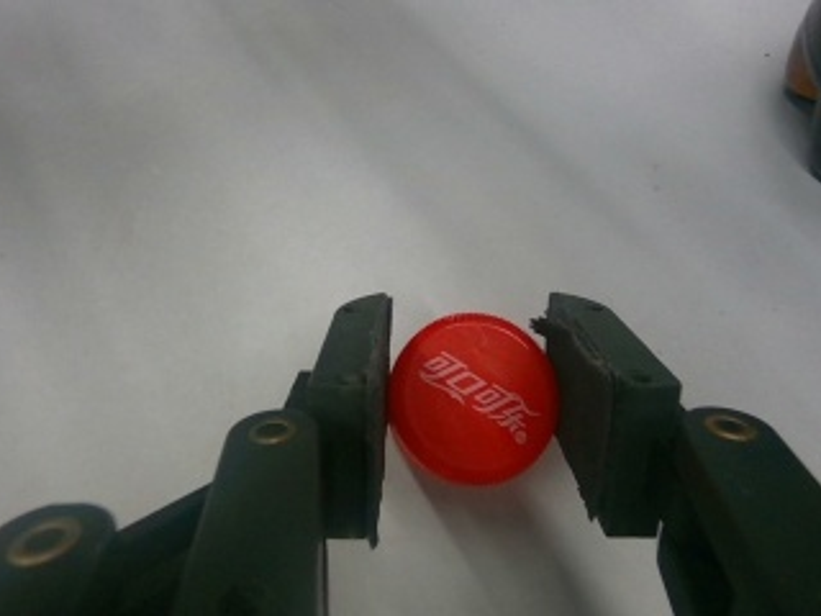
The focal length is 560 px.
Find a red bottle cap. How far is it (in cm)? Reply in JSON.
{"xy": [470, 399], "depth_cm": 8.0}
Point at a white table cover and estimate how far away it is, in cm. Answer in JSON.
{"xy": [132, 193], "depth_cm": 15.0}
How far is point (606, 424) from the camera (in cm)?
7.1
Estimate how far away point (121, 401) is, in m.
0.126
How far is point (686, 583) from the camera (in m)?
0.065
